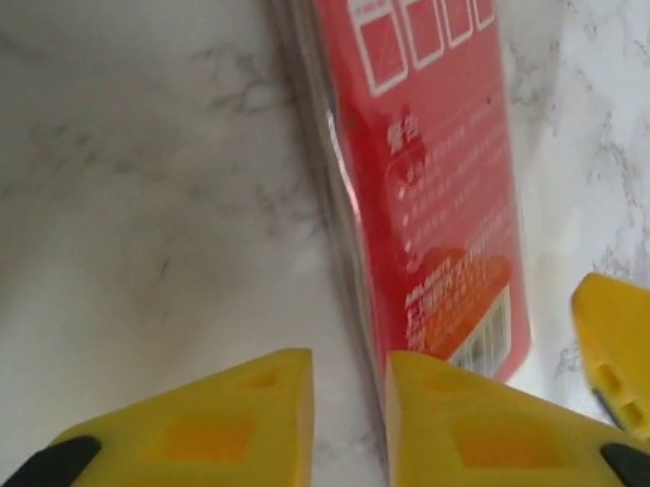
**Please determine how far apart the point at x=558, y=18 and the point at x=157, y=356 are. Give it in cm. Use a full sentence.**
The point at x=558, y=18 and the point at x=157, y=356 sit about 17.6 cm from each other.

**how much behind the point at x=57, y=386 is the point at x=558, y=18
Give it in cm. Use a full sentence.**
The point at x=558, y=18 is farther from the camera than the point at x=57, y=386 by 11.1 cm.

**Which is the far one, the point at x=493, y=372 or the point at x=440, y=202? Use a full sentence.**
Given the point at x=493, y=372 and the point at x=440, y=202, the farther one from the lens is the point at x=493, y=372.

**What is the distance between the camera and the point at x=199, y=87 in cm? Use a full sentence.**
Relative to the camera, the point at x=199, y=87 sits at a depth of 9.3 cm.

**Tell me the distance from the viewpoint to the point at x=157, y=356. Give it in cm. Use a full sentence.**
The range from the camera to the point at x=157, y=356 is 9.7 cm.

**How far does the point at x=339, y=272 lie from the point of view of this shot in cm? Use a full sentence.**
The depth of the point at x=339, y=272 is 12.9 cm.

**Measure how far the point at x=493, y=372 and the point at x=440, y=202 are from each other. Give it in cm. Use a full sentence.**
Taking depth into account, the point at x=493, y=372 and the point at x=440, y=202 are 7.1 cm apart.

